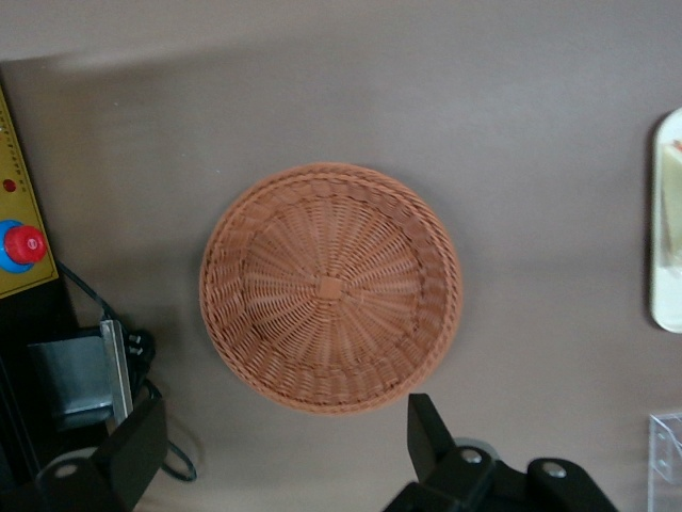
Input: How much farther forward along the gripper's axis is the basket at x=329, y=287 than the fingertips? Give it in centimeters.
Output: 33.5
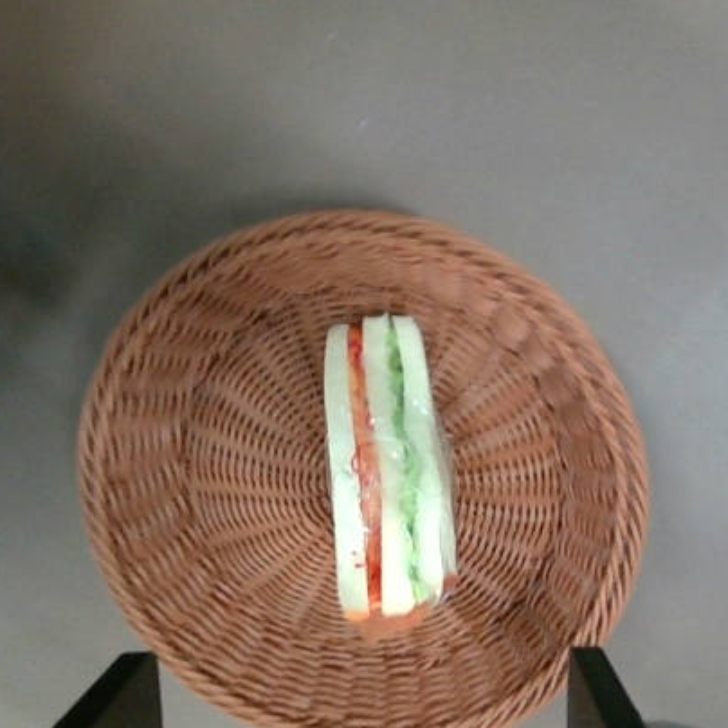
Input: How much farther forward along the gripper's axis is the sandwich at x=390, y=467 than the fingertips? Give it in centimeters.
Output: 16.3
